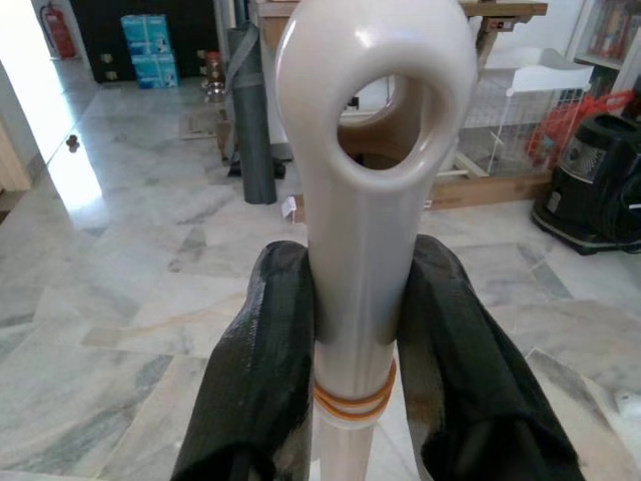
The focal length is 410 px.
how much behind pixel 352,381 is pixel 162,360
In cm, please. 87.0 centimeters
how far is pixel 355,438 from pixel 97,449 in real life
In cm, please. 89.7 centimeters
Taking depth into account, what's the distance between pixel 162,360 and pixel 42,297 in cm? 45.3 centimeters
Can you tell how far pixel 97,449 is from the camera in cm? 80.5 centimeters
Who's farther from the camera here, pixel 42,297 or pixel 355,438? Pixel 42,297
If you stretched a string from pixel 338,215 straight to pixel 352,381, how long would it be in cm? 5.1 centimeters
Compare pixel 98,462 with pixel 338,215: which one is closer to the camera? Pixel 338,215
